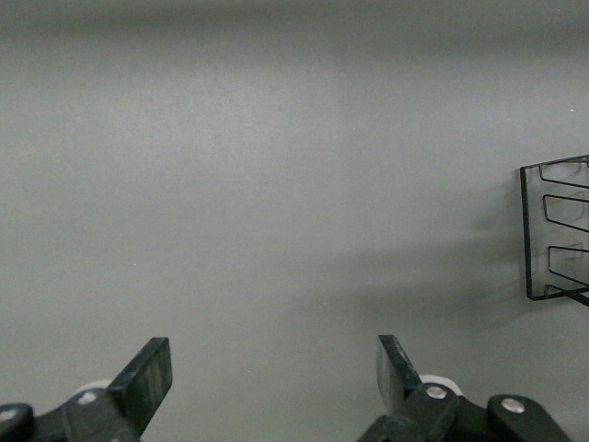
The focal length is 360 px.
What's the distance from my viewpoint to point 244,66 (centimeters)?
55.3 cm.
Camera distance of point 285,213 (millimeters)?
587 mm.
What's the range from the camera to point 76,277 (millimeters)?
605 mm.
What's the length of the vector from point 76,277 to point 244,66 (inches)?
17.7 in.
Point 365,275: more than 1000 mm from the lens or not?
No.
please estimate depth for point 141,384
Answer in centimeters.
12.3 cm.
